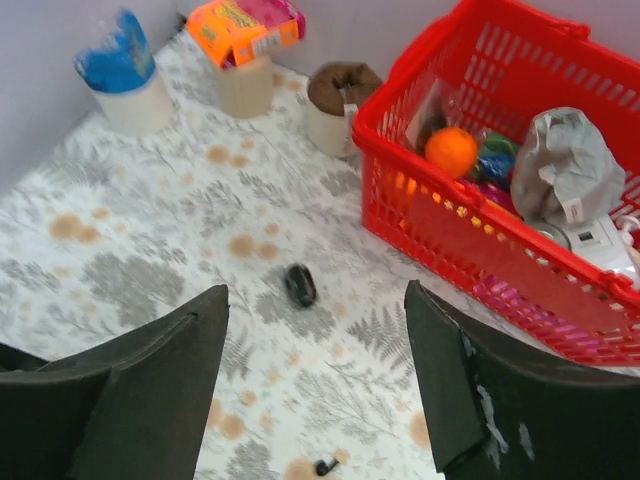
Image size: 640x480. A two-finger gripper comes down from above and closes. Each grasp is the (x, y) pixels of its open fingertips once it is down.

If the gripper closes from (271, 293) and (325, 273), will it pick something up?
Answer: Yes

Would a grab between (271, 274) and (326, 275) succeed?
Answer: Yes

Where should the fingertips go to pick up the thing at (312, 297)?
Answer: [[281, 294], [319, 281]]

